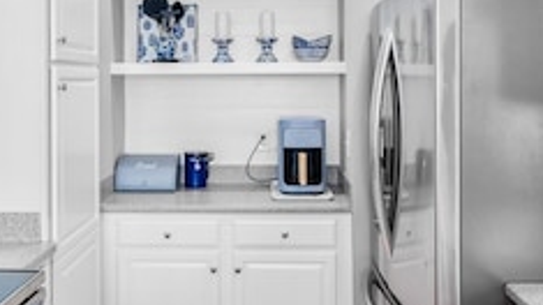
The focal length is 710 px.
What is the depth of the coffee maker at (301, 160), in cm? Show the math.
Edge pixels: (302, 116), (301, 195)
Real size: about 37.2 cm
Apparent size = sqrt((302 - 301)^2 + (195 - 116)^2) = 79 px
Depth = focal length * real size / apparent size = 710 * 37.2 / 79 = 334.3 cm
